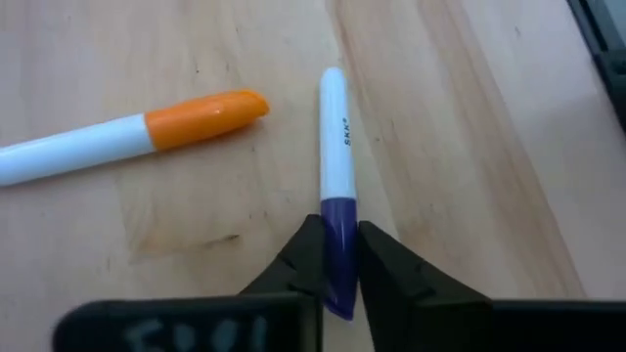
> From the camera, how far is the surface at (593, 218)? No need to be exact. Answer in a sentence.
The camera is separated from the surface at (593, 218) by 5 inches.
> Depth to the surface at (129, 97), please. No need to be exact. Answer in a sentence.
From the viewpoint of this photo, the surface at (129, 97) is 4 inches away.
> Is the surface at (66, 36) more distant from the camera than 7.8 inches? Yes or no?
No.
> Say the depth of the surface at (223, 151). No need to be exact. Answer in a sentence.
From where the picture was taken, the surface at (223, 151) is about 4 inches away.
